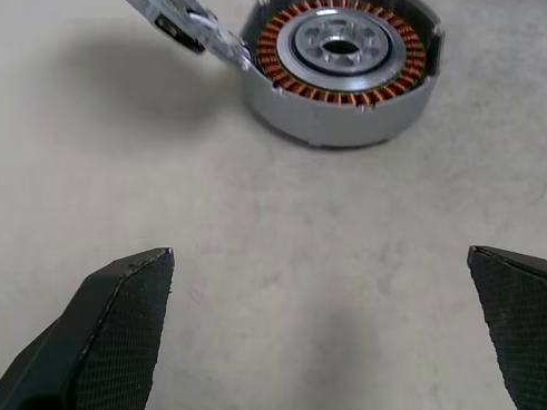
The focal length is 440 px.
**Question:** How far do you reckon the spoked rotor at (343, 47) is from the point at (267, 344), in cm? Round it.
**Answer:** 11 cm

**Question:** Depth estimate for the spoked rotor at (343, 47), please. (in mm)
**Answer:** 162 mm

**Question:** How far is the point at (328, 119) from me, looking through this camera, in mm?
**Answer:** 145 mm

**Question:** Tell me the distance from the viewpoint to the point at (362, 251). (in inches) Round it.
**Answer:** 5 in

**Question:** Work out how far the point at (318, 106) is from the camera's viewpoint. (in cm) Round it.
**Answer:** 14 cm

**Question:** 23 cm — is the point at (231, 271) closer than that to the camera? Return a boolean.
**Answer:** true

